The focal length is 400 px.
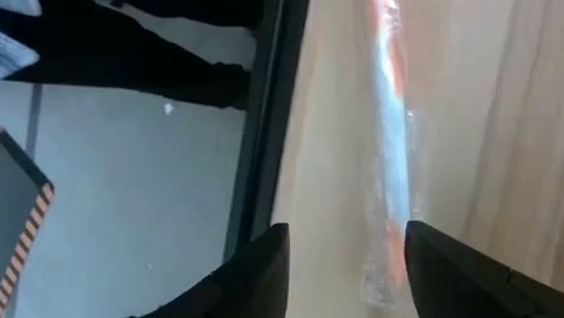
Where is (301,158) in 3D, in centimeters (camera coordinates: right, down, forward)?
(0.8, 0.0, 15.0)

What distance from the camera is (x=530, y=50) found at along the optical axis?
4.39 inches

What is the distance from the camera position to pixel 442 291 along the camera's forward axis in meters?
0.08

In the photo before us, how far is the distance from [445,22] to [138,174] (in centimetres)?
130.1

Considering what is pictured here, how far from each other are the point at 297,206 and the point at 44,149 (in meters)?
1.70

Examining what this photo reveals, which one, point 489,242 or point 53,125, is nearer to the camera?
point 489,242

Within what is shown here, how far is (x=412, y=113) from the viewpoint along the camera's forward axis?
12.9cm

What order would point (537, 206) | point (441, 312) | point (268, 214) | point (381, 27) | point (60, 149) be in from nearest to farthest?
1. point (441, 312)
2. point (537, 206)
3. point (381, 27)
4. point (268, 214)
5. point (60, 149)

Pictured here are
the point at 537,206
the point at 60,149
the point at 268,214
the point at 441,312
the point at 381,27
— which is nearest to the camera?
the point at 441,312

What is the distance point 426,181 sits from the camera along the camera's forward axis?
12.6cm

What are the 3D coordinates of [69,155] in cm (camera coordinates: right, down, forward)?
(-76.7, -0.9, 150.9)

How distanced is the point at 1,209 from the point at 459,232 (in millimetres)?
2038

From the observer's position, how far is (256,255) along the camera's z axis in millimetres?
83

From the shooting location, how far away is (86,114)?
1460 millimetres

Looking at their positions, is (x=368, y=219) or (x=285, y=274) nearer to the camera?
(x=285, y=274)

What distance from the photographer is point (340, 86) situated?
14.2 cm

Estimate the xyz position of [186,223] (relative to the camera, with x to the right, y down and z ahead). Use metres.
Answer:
(-0.282, 0.193, 1.211)

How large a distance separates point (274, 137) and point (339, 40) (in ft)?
0.14

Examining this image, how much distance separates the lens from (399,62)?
13.1 cm

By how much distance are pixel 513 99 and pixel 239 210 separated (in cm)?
10.7

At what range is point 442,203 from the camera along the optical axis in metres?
0.12

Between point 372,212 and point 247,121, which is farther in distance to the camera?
point 247,121

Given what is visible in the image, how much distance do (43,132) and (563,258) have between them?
5.862ft
